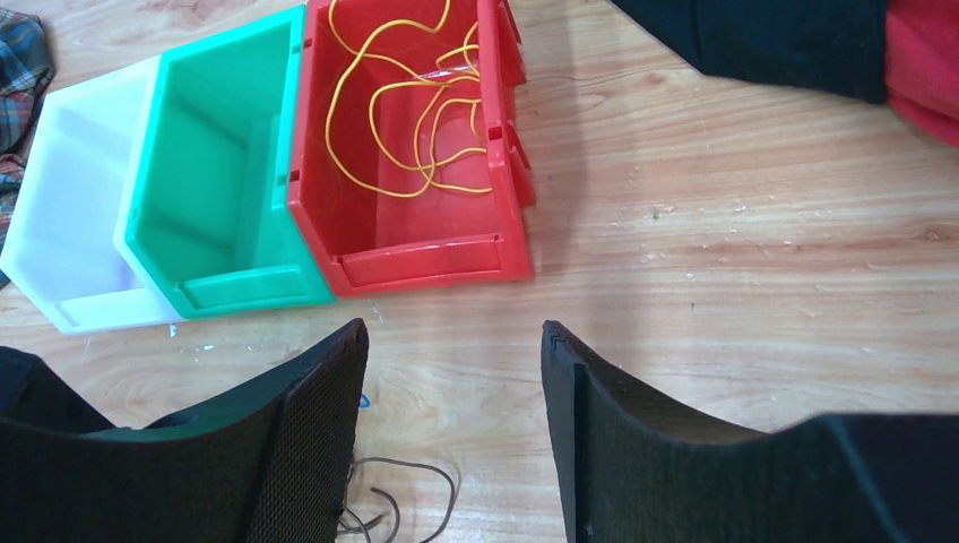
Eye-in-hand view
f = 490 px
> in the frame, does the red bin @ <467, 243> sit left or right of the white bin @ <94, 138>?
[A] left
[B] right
B
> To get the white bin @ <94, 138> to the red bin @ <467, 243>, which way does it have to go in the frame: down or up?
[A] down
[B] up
A
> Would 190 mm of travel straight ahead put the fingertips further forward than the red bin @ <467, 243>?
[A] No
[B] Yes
B
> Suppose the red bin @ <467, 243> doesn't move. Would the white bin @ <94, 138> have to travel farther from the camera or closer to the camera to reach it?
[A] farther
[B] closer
B
